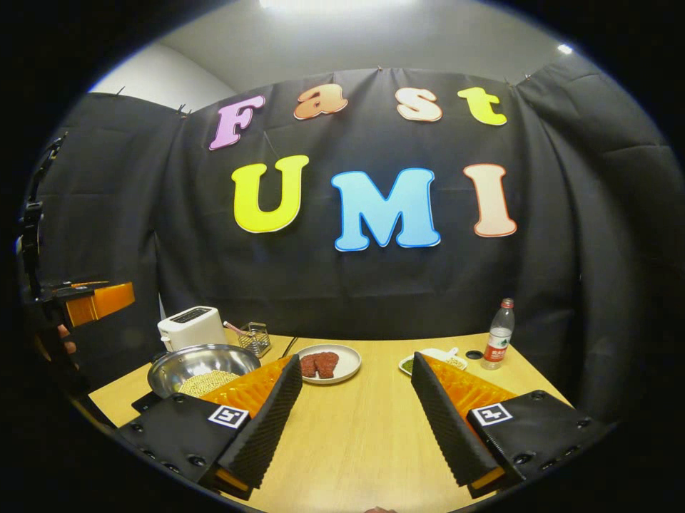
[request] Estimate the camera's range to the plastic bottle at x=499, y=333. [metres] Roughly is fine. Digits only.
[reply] 0.44
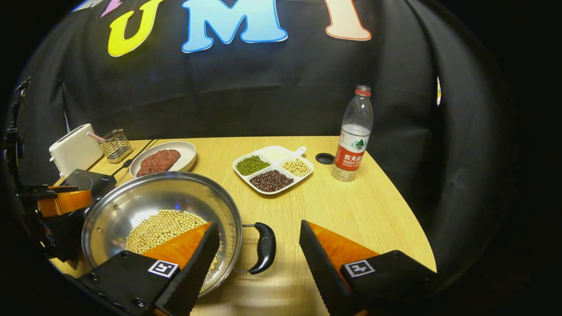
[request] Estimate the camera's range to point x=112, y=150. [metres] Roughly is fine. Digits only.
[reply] 0.39
